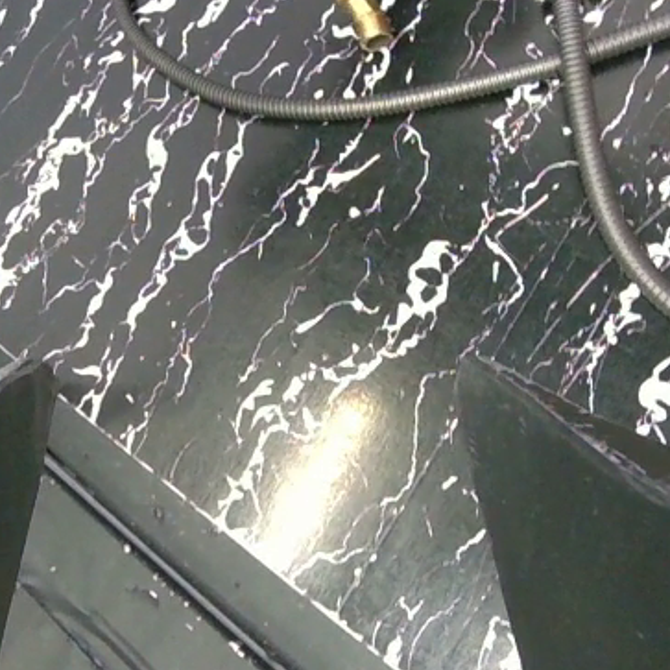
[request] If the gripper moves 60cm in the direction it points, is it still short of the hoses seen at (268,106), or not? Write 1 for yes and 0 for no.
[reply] 0
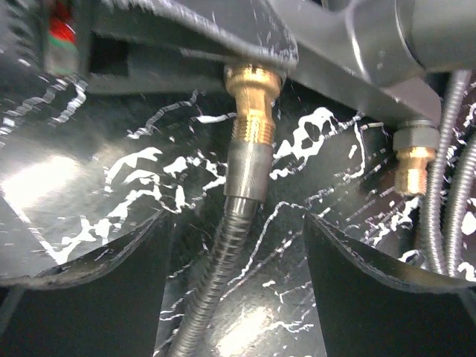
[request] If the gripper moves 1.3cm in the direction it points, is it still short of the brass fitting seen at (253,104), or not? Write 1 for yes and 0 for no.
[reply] 1
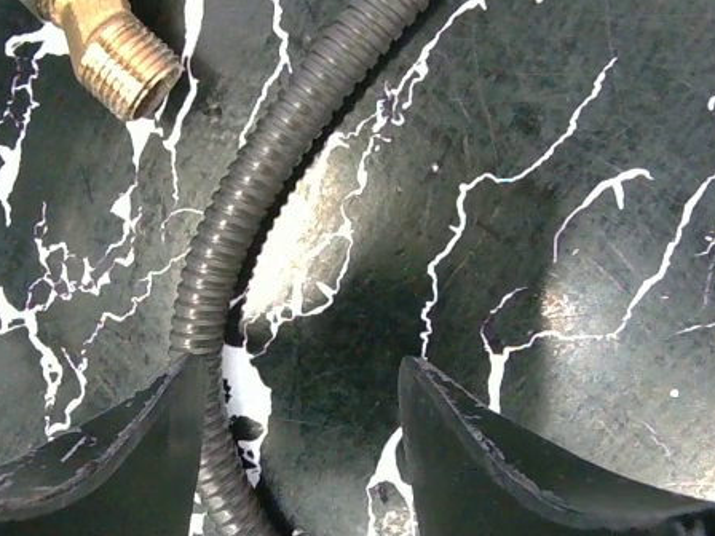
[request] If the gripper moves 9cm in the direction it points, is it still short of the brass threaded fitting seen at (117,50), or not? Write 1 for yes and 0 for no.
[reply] 0
